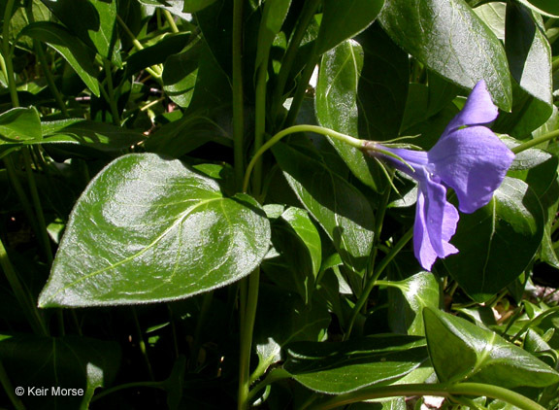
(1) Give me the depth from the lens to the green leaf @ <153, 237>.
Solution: ~17.7 cm
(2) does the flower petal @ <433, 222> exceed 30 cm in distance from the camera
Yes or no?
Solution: No
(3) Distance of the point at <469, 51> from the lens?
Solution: ~19.6 cm
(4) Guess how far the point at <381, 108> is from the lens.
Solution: ~21.1 cm
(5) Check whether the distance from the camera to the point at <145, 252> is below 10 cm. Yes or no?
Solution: No
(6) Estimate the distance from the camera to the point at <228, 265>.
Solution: ~17.6 cm
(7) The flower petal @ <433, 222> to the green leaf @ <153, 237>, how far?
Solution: ~5.9 cm
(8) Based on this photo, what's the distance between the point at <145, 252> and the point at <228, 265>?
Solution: ~1.8 cm
